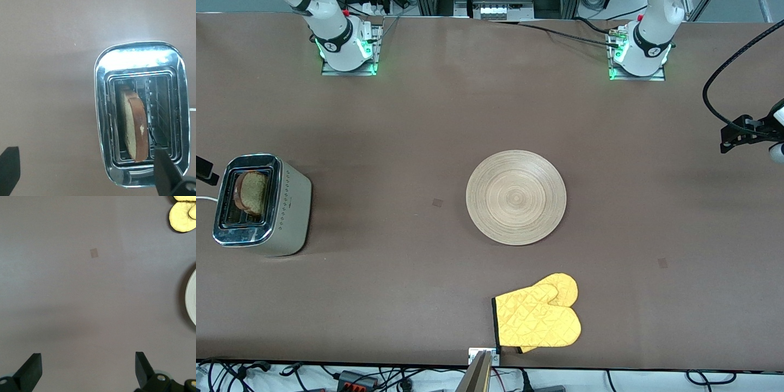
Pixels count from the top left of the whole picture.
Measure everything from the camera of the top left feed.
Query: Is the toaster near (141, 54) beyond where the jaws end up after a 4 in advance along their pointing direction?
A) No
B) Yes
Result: B
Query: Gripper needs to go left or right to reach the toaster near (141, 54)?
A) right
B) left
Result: A
